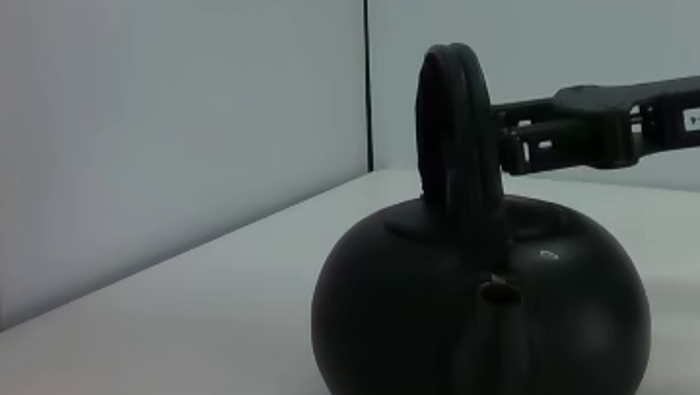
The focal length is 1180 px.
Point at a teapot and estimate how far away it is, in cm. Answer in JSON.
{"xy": [483, 316], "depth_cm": 40.9}
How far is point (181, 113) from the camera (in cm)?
78.2
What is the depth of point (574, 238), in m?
0.445
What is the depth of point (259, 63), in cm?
85.7
